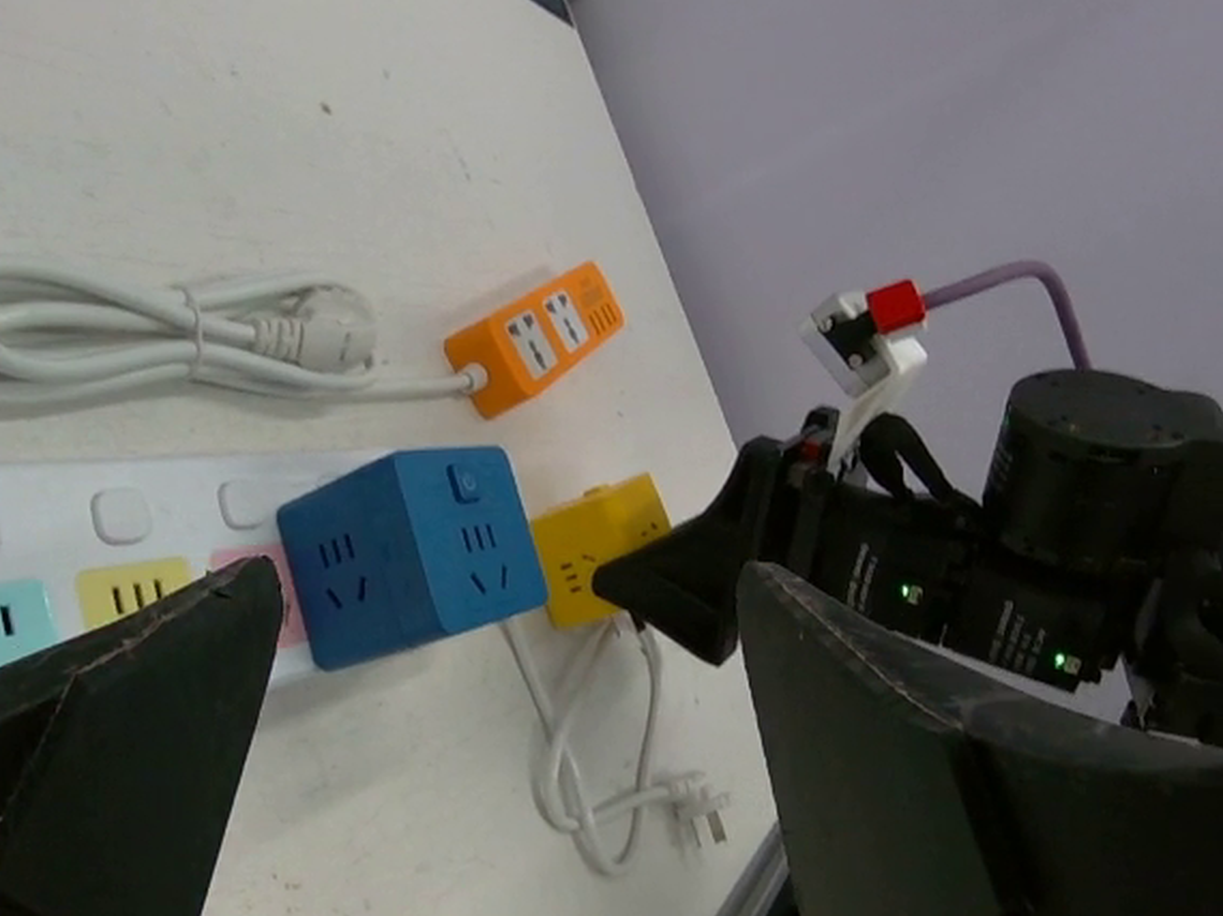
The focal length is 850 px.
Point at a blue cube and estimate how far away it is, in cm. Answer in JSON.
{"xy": [413, 552], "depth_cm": 25.2}
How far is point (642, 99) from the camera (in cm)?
79.5
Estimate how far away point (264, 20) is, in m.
0.411
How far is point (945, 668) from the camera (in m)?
0.094
